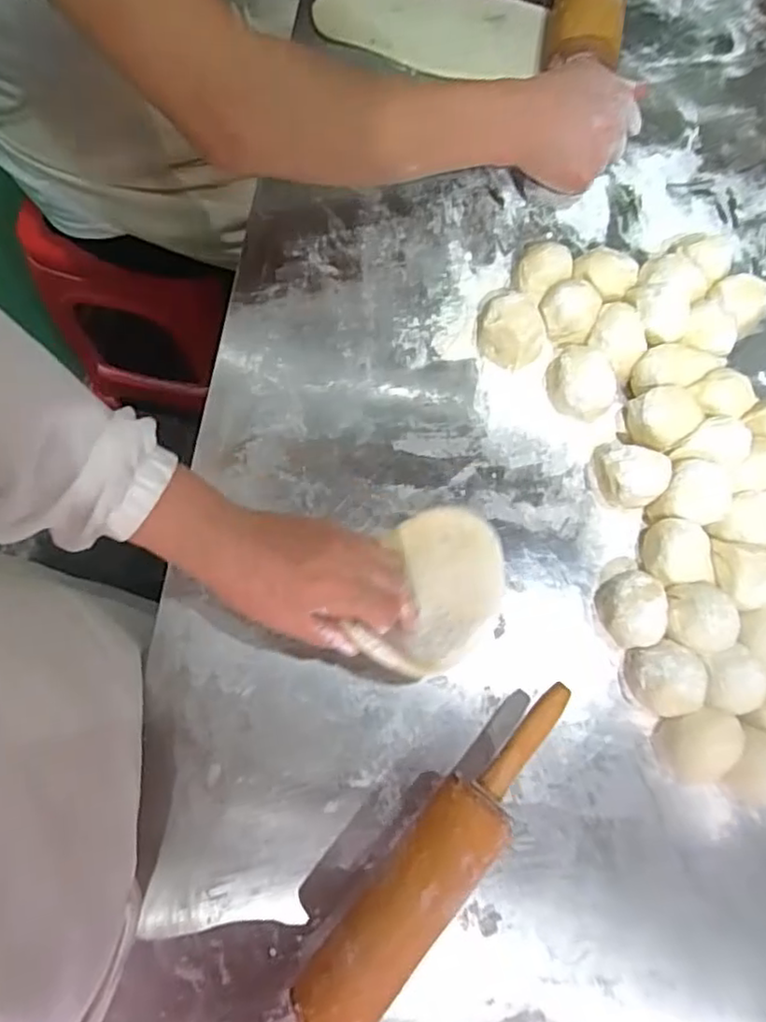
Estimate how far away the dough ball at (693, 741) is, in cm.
48.4
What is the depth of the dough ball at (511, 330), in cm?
56.8
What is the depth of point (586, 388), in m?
0.53
